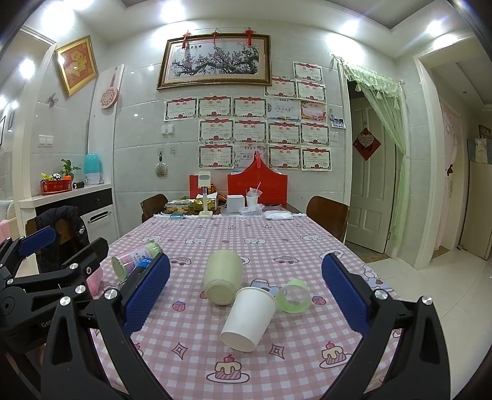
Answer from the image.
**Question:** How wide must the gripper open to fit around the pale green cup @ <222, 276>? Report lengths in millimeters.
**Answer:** Looks like 74 millimeters.

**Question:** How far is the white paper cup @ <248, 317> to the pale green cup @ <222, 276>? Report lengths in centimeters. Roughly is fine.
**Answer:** 11 centimeters or so.

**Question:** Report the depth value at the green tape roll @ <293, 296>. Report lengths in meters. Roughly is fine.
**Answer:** Roughly 0.31 meters.

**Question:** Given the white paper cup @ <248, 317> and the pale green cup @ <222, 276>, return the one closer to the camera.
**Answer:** That's the white paper cup.

